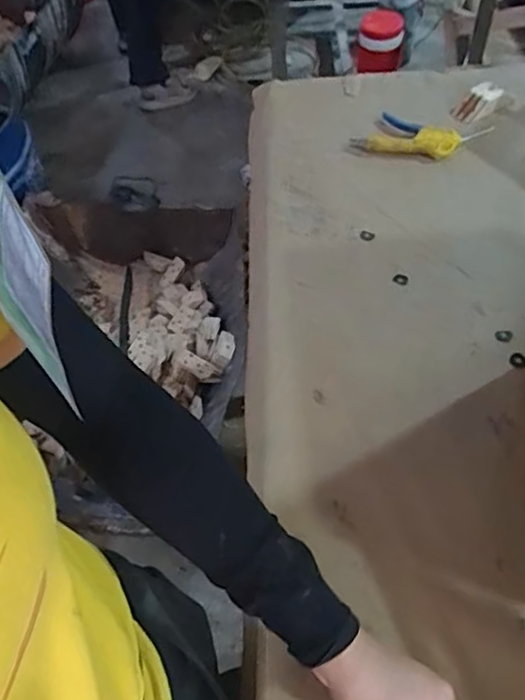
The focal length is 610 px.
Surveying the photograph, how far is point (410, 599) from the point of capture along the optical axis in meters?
0.507

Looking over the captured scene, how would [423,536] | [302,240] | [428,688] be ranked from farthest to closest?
[302,240]
[423,536]
[428,688]

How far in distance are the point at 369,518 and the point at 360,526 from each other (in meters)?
0.012

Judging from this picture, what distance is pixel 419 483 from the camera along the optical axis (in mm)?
585

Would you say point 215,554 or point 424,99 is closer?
point 215,554

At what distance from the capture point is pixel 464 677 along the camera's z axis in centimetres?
46.0

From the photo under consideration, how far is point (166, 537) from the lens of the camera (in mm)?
396

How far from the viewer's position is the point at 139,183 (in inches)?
73.40

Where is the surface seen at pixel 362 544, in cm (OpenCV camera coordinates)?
(9.4, 18.2, 54.6)

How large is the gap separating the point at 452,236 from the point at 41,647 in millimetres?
708

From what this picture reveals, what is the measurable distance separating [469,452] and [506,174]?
447mm

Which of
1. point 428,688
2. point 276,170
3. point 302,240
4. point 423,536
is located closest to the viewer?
point 428,688

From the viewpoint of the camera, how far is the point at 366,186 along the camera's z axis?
879mm

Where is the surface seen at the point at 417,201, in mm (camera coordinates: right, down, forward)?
(210, -196, 846)

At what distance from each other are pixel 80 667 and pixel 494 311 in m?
0.600

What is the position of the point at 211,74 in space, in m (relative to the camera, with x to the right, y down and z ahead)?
(-0.196, -1.093, 2.670)

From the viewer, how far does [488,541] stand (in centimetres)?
54.4

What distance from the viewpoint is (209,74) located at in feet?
8.762

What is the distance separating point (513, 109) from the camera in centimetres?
94.4

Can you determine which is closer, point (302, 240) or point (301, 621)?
point (301, 621)

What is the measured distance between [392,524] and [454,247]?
15.30 inches

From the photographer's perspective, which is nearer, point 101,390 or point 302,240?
point 101,390

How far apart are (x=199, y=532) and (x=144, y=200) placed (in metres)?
1.596
